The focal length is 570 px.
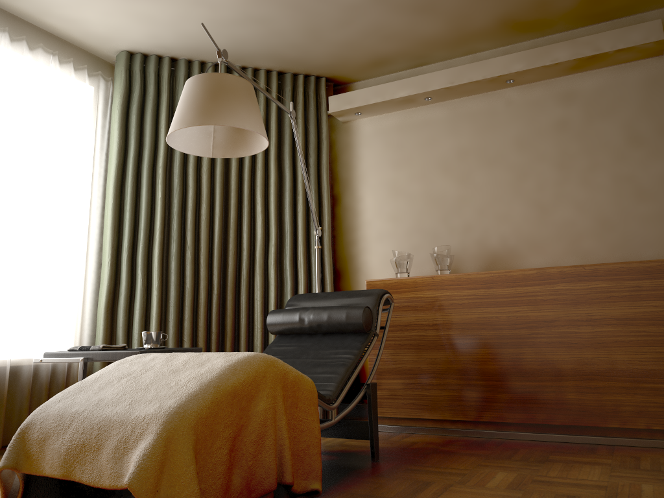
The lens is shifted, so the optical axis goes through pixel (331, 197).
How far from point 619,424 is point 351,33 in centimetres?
270

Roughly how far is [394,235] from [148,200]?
1.69m

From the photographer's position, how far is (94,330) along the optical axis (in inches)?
140

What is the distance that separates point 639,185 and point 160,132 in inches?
120

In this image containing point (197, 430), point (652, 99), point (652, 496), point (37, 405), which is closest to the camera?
point (197, 430)

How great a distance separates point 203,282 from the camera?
3.73m

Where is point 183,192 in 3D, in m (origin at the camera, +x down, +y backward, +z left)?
(-0.04, -3.89, 1.01)

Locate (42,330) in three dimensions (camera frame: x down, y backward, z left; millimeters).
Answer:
(756, -3259, 1647)

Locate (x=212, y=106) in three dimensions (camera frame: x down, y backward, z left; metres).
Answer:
(-0.38, -2.39, 0.50)

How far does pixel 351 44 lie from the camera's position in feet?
12.7

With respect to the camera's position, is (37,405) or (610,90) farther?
(610,90)

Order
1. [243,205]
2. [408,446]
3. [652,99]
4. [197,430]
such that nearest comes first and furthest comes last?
[197,430] → [408,446] → [652,99] → [243,205]

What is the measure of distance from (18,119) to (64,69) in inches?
20.7

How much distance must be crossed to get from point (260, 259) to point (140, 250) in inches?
30.8

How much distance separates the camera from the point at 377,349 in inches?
138

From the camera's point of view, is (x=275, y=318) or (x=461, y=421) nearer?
(x=275, y=318)

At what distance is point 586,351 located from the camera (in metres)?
2.96

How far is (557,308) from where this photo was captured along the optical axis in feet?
10.1

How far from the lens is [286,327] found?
9.68 feet

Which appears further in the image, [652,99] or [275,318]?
[652,99]

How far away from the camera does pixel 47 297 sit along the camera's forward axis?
330cm

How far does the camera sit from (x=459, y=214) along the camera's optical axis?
3.87m

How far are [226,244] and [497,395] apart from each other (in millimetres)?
1952
